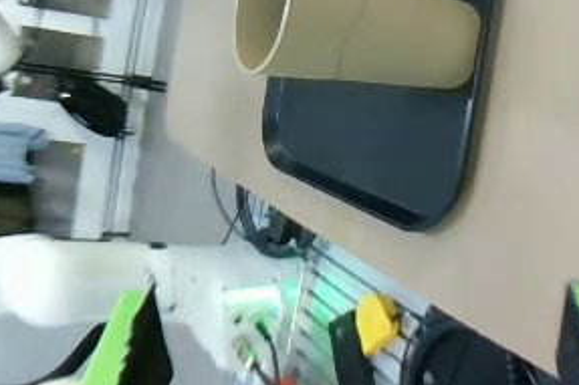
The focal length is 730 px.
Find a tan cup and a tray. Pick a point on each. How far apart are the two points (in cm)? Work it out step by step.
Tan cup: pixel (319, 19), depth ≈ 42.7 cm
Tray: pixel (388, 150), depth ≈ 59.4 cm
Difference across the image ≈ 10.0 cm
Depth difference = 59.4 - 42.7 = 16.7 cm
Distance = √(difference across the image² + depth difference²) = √(10.0² + 16.7²) = 19.5 cm
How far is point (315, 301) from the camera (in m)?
0.956
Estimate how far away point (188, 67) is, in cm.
107.0
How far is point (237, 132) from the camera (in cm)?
87.8
